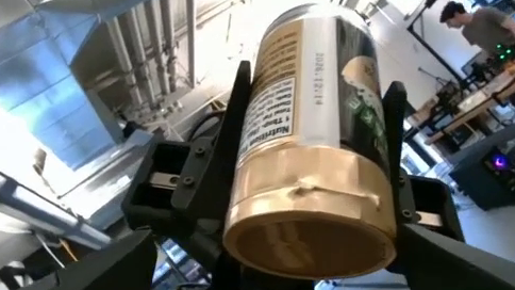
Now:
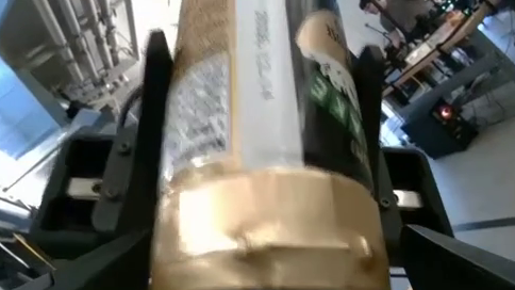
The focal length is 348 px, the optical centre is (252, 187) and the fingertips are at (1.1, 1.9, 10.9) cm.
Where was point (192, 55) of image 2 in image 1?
[268, 77]
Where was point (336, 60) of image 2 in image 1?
[369, 88]
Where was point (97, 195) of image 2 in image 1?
[174, 185]
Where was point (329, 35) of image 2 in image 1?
[365, 72]
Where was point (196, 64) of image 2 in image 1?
[271, 83]
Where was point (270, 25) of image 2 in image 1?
[325, 61]
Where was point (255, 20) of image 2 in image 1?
[315, 58]
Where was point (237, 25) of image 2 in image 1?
[302, 60]
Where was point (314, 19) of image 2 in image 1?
[356, 61]
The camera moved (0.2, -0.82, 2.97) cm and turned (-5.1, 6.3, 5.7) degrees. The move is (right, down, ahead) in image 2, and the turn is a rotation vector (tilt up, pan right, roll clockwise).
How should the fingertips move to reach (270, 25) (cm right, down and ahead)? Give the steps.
Same point in image 1: (325, 61)
Lens distortion: small
Corrected for the turn = (325, 61) rotated by (5.1, -6.3, -5.7) degrees = (273, 22)
Disparity in x = 273 − 270 = 3 px, too small to triangulate
Depth ≈ 8.9 cm
Right of the camera = (x − centre x) × depth / focal length = (270 − 252) × 8.9 / 348 = 0.5 cm
Down from the camera = (y − centre y) × depth / focal length = (25 − 187) × 8.9 / 348 = -4.1 cm
Offset = (right, down, depth) − fingertips = (0.5, -4.1, 8.9) − (1.1, 1.9, 10.9) = (-0.6, -6.0, -2.0) cm
Would closing now pinch that exact spot? no
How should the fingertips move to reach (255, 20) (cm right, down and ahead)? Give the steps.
Same point in image 1: (315, 58)
Lens distortion: small
Corrected for the turn = (315, 58) rotated by (5.1, -6.3, -5.7) degrees = (263, 19)
Disparity in x = 263 − 255 = 8 px, too small to triangulate
Depth ≈ 9.0 cm
Right of the camera = (x − centre x) × depth / focal length = (255 − 252) × 9.0 / 348 = 0.1 cm
Down from the camera = (y − centre y) × depth / focal length = (20 − 187) × 9.0 / 348 = -4.3 cm
Offset = (right, down, depth) − fingertips = (0.1, -4.3, 9.0) − (1.1, 1.9, 10.9) = (-1.0, -6.2, -1.9) cm
Would closing now pinch that exact spot? no
